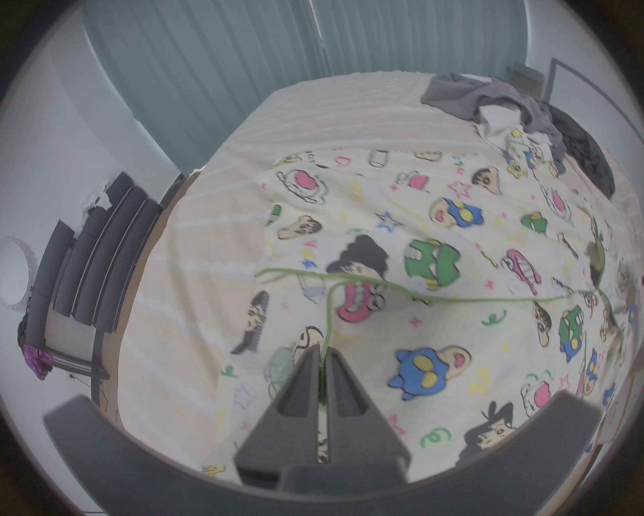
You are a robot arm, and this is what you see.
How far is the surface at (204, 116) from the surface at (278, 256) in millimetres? Around 1721 millimetres.
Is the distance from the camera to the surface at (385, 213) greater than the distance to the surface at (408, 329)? Yes.
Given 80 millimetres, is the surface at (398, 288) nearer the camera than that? No.
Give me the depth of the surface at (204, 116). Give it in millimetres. Around 1012 millimetres.
